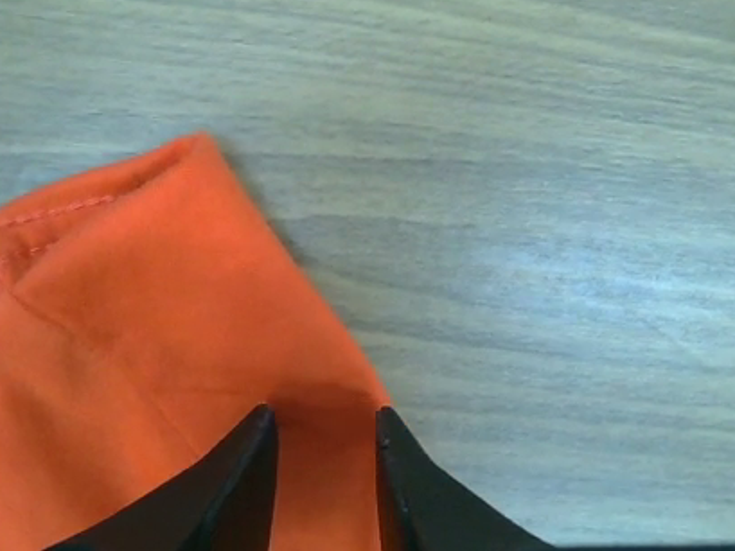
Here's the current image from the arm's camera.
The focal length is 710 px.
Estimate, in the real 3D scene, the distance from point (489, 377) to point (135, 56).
Close to 0.104 metres.

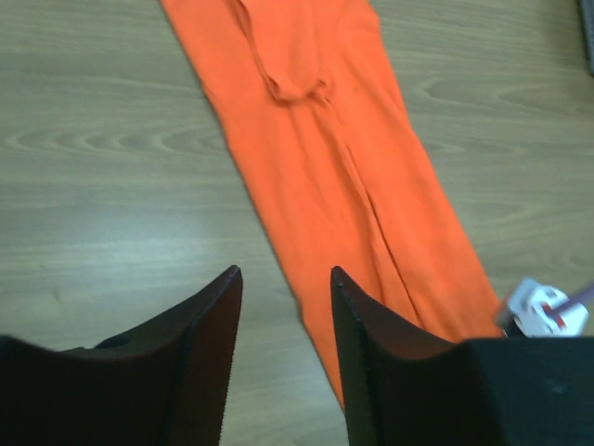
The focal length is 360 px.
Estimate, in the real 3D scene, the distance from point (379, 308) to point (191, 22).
Close to 0.359 metres.

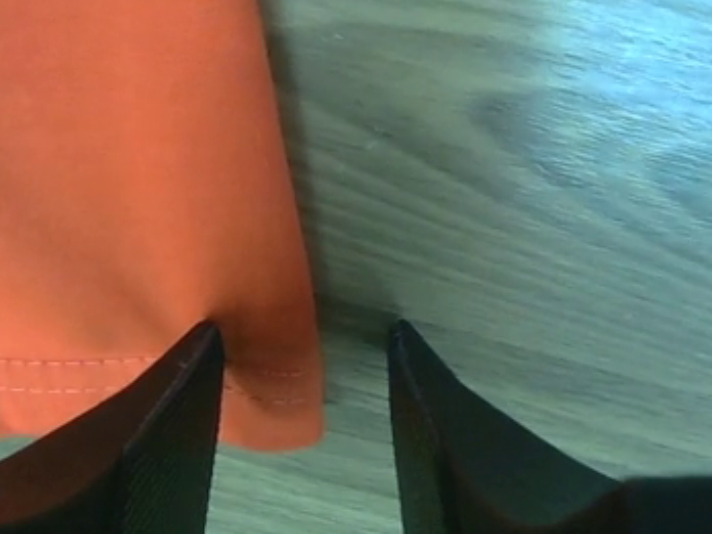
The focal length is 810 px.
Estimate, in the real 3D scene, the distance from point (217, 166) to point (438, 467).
Close to 0.064 metres.

